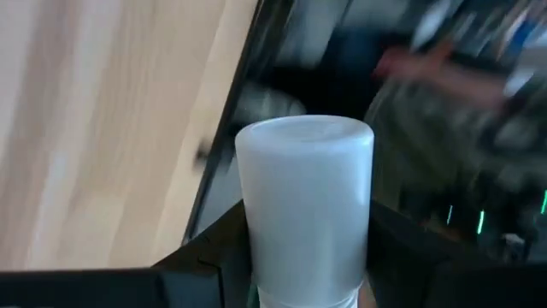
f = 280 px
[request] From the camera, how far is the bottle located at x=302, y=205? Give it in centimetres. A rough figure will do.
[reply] 7 centimetres.
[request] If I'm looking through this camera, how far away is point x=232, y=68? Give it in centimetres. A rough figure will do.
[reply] 31 centimetres.
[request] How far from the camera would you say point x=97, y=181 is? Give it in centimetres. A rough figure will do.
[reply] 24 centimetres.
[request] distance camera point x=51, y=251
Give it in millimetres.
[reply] 229 millimetres.
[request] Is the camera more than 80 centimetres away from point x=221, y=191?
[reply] No.
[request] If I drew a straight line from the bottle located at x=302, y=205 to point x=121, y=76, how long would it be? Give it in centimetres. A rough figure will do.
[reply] 22 centimetres.
